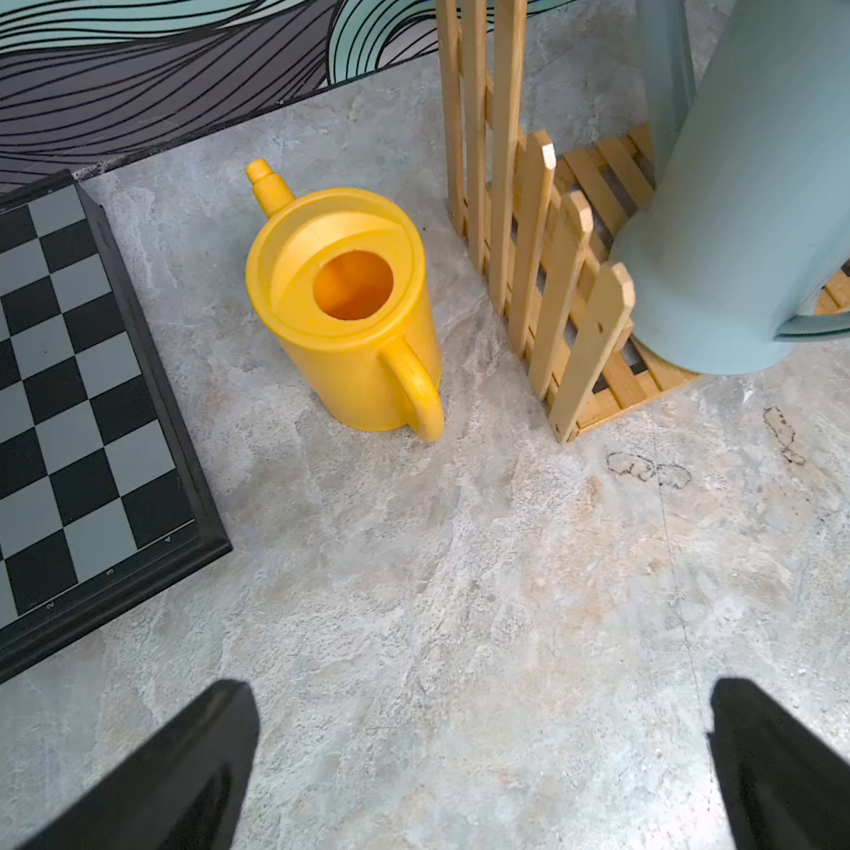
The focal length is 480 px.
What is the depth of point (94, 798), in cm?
6.6
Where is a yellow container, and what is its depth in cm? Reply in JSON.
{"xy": [335, 275], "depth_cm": 26.0}
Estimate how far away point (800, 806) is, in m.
0.069
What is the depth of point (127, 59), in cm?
39.9
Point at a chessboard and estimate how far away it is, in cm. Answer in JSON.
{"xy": [61, 508], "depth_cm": 29.4}
